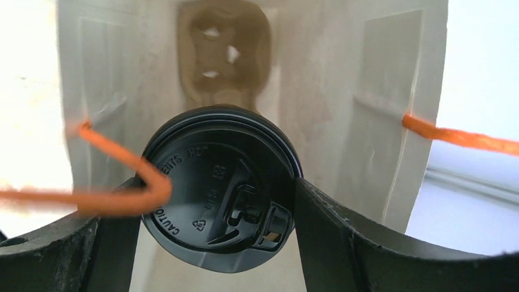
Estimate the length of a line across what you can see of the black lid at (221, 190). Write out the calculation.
True size: about 8.3 cm
Edges: (220, 272), (223, 106)
Size in pixels = sqrt((223 - 220)^2 + (272 - 106)^2) = 166 px
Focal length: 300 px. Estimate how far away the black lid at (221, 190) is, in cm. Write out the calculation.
Depth = focal length * true size / size in pixels = 300 * 8.3 / 166 = 15.0 cm
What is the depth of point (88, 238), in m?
0.082
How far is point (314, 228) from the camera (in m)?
0.112
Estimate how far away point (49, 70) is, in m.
0.288
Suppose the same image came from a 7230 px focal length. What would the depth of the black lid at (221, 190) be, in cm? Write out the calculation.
Depth = focal length * true size / size in pixels = 7230 * 8.3 / 166 = 361.5 cm
